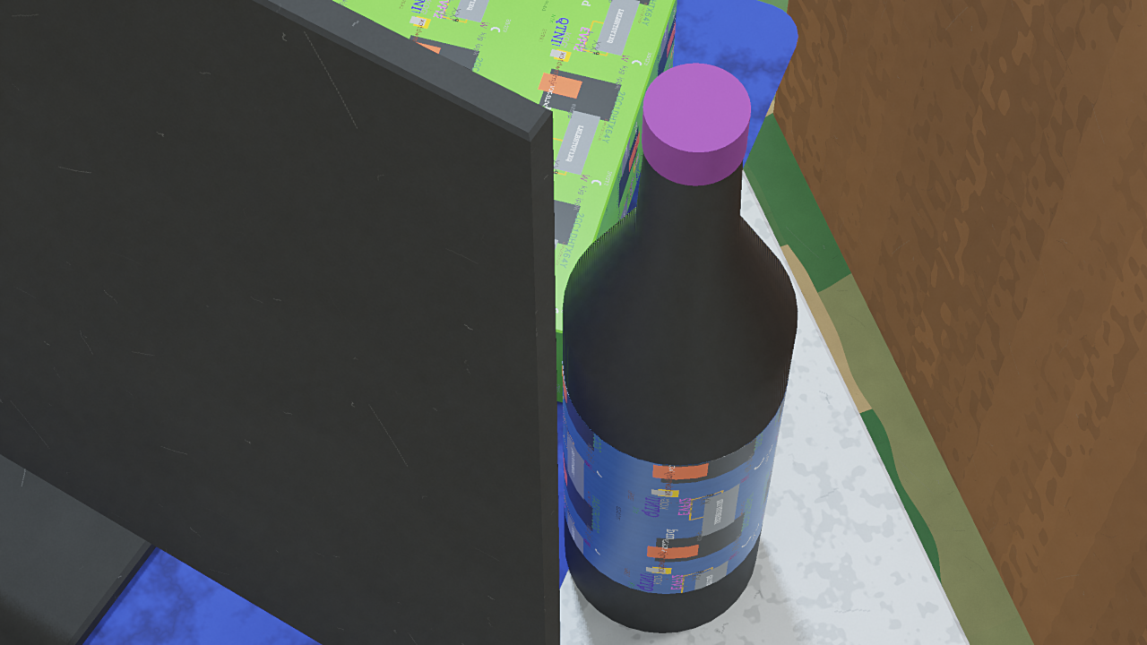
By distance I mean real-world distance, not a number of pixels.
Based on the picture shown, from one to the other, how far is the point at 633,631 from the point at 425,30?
10.35 inches

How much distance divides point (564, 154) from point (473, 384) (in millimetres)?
396

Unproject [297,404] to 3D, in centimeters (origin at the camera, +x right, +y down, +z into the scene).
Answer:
(-7.3, 2.2, 60.0)

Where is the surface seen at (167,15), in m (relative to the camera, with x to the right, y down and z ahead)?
(-0.082, -0.062, 0.461)

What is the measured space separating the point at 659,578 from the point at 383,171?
15.45 inches

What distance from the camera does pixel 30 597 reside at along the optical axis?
2.863ft

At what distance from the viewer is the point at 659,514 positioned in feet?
2.559

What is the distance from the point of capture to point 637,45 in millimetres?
938

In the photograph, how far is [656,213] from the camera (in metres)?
0.660

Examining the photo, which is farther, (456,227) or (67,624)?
(67,624)

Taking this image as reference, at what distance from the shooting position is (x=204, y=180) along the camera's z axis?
517 millimetres

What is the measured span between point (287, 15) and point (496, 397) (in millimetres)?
123

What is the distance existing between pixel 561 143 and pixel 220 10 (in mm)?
473

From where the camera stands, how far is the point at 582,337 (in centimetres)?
71.8

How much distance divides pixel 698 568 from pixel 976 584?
75.3 cm

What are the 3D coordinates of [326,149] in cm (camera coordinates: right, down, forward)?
(-5.1, -3.6, 46.9)

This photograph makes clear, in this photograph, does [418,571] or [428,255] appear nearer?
[428,255]

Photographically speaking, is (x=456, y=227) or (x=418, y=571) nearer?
(x=456, y=227)

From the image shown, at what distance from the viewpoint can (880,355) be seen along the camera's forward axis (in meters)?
1.623

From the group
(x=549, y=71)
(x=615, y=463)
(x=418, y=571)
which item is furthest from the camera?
(x=549, y=71)

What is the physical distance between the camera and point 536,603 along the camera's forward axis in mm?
620

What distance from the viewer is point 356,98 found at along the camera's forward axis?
44.5 centimetres

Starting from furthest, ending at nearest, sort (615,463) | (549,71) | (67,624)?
(549,71) → (67,624) → (615,463)
